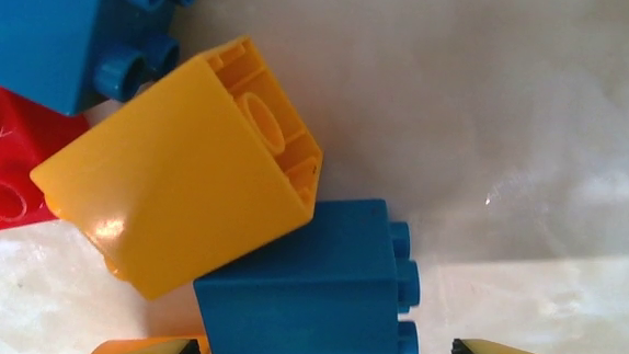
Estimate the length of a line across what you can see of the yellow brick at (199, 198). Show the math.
True size ≈ 3.1 cm
Edge pixels: (134, 100), (238, 256)
Size in the image = sqrt((238 - 134)^2 + (256 - 100)^2) = 187 px
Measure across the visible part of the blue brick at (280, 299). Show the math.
True size ≈ 4.5 cm
Edge pixels: (199, 301), (419, 296)
Size in the image = sqrt((419 - 199)^2 + (301 - 296)^2) = 220 px
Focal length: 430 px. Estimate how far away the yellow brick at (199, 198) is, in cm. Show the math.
Distance = focal length * true size / size in the image = 430 * 3.1 / 187 = 7.1 cm
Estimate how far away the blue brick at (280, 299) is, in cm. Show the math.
Distance = focal length * true size / size in the image = 430 * 4.5 / 220 = 8.8 cm
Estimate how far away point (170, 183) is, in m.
0.072
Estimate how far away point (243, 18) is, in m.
0.089
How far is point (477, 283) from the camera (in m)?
0.115
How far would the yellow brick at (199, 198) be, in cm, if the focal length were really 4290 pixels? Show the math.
Distance = focal length * true size / size in the image = 4290 * 3.1 / 187 = 71.1 cm
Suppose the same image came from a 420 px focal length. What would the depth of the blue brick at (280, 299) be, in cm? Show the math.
Distance = focal length * true size / size in the image = 420 * 4.5 / 220 = 8.6 cm
